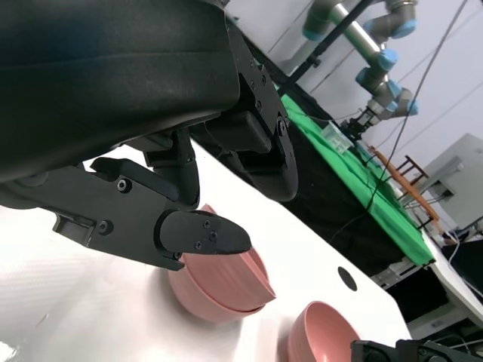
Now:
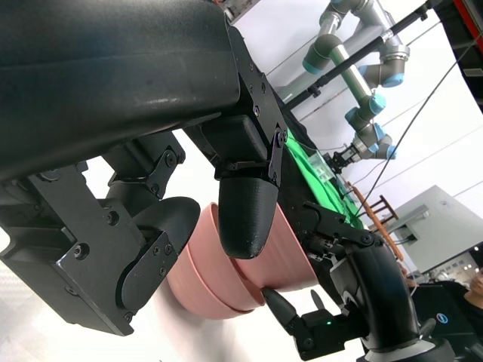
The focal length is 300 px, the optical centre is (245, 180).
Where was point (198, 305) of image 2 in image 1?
[203, 312]
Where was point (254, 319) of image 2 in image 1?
[274, 310]
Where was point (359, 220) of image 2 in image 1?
[387, 184]
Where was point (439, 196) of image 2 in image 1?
[473, 144]
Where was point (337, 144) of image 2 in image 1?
[352, 110]
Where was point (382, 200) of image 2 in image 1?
[408, 161]
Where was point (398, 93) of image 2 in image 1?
[412, 41]
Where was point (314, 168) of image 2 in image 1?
[329, 140]
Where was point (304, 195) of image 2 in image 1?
[321, 171]
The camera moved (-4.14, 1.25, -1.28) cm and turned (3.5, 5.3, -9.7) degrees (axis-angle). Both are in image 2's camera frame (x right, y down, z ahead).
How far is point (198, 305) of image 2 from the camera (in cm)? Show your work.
Same point in image 1: (203, 312)
Lens distortion: small
Corrected for the turn = (203, 312) rotated by (-3.5, -5.3, 9.7) degrees = (148, 326)
Parallax in x = 148 - 198 = -50 px
Pixels from centre = 148 - 245 = -97 px
Depth = (focal length · move right - pixels from centre · move ahead) / parallax = (300 · (-4.14) - (-97) · (-1.28)) / (-50) = (-1242 - 124.16) / (-50) = -1366.16 / (-50) = 27.3 cm
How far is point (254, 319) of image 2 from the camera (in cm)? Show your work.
Same point in image 1: (274, 310)
Lens distortion: small
Corrected for the turn = (274, 310) rotated by (-3.5, -5.3, 9.7) degrees = (222, 333)
Parallax in x = 222 - 254 = -32 px
Pixels from centre = 222 - 245 = -23 px
Depth = (focal length · move right - pixels from centre · move ahead) / parallax = (300 · (-4.14) - (-23) · (-1.28)) / (-32) = (-1242 - 29.44) / (-32) = -1271.44 / (-32) = 39.7 cm
